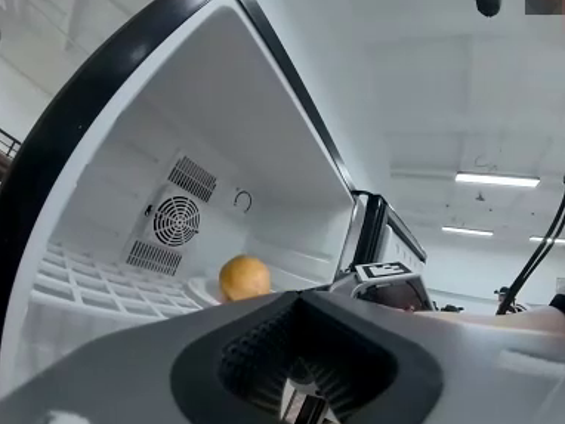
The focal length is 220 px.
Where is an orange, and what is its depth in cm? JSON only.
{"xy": [244, 279], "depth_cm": 30.7}
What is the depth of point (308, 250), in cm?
39.5
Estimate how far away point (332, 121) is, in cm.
209.1
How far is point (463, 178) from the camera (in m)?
2.84
